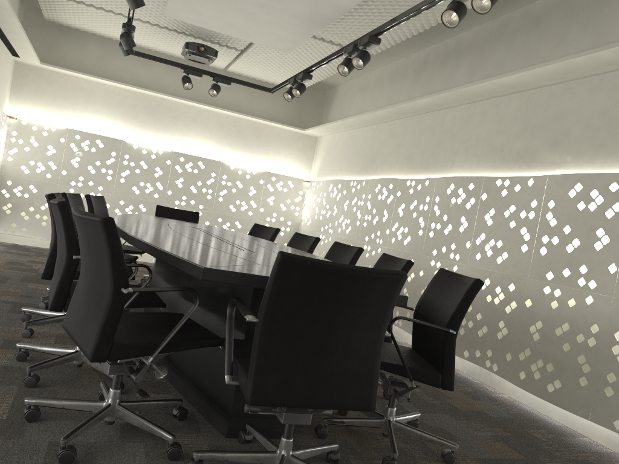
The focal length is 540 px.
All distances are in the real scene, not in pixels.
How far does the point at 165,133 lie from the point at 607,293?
5.30 m

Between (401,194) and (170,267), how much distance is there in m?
2.67

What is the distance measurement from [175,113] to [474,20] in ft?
12.5

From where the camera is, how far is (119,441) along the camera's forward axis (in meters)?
1.82

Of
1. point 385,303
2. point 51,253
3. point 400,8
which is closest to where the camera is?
point 385,303

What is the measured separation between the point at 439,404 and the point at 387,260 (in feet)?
2.74

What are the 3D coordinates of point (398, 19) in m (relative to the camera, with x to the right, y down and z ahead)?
(0.50, -1.21, 3.03)

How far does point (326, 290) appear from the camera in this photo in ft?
5.01

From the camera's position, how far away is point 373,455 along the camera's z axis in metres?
2.09

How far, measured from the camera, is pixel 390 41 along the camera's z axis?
15.0 ft

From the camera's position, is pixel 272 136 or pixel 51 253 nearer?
pixel 51 253

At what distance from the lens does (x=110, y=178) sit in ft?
21.1

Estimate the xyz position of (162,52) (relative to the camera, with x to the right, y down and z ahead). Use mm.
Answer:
(-1714, -2096, 6268)

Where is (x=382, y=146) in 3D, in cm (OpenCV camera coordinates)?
(76, -88, 553)

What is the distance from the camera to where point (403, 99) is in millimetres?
5293

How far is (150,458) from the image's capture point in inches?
68.5

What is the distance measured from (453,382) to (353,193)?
3916 mm

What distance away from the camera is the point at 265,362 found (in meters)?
1.53

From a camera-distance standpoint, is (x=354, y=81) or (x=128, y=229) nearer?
(x=128, y=229)

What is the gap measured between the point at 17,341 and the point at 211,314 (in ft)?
3.78

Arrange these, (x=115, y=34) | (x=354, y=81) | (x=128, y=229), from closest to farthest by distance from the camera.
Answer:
(x=128, y=229) → (x=115, y=34) → (x=354, y=81)

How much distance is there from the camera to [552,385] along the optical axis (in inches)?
122

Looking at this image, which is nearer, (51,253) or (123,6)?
(51,253)
